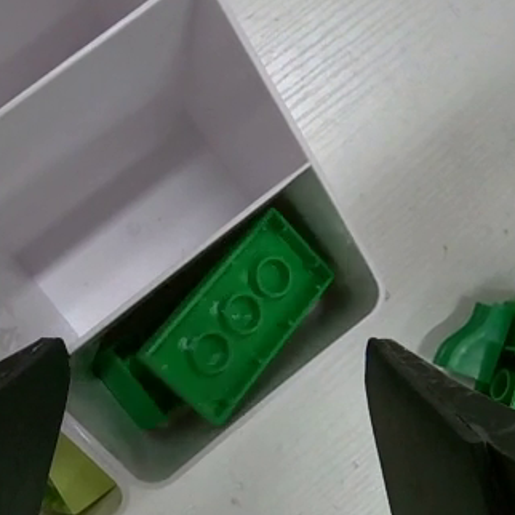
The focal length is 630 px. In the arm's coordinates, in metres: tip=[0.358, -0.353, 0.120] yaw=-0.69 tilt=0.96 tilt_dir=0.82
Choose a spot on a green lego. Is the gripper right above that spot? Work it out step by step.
Green lego: at (234, 323)
Going straight down, the gripper lands at: (206, 348)
Gap right in the image ≈ 0.008 m
Gap up in the image ≈ 0.008 m
Image right, in the arm's axes = (cos(yaw), sin(yaw)) = (cos(-0.69), sin(-0.69)) = (0.771, -0.637)
Image up, in the arm's axes = (-sin(yaw), cos(yaw)) = (0.637, 0.771)
Move = gap right × image right + gap up × image up = 0.008 × (0.771, -0.637) + 0.008 × (0.637, 0.771) = (0.011, 0.001) m
New position = tip + move = (0.358, -0.353) + (0.011, 0.001) = (0.369, -0.352) m
Length of the move = √(0.011² + 0.001²) = 0.011 m
Lined up (within 0.02 m)? 0.011 < 0.02, so yes
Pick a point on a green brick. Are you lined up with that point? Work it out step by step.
Green brick: at (472, 354)
Going straight down, the gripper lands at: (206, 348)
Gap right in the image ≈ 0.109 m
Gap up in the image ≈ -0.005 m
Image right, in the arm's axes = (cos(yaw), sin(yaw)) = (cos(-0.69), sin(-0.69)) = (0.771, -0.637)
Image up, in the arm's axes = (-sin(yaw), cos(yaw)) = (0.637, 0.771)
Move = gap right × image right + gap up × image up = 0.109 × (0.771, -0.637) + (-0.005) × (0.637, 0.771) = (0.081, -0.073) m
New position = tip + move = (0.358, -0.353) + (0.081, -0.073) = (0.439, -0.426) m
Length of the move = √(0.081² + (-0.073)²) = 0.109 m
Lined up (within 0.02 m)? 0.109 ≥ 0.02, so no
